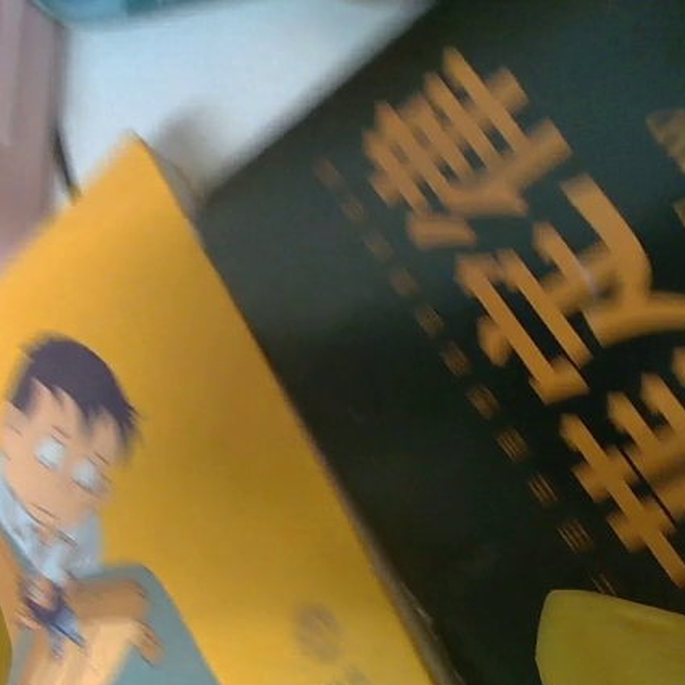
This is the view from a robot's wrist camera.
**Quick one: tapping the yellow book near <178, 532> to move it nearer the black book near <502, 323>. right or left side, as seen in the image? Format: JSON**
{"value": "left"}

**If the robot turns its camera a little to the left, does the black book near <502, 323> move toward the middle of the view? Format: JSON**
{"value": "no"}

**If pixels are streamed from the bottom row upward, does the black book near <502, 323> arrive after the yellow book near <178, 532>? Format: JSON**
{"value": "yes"}

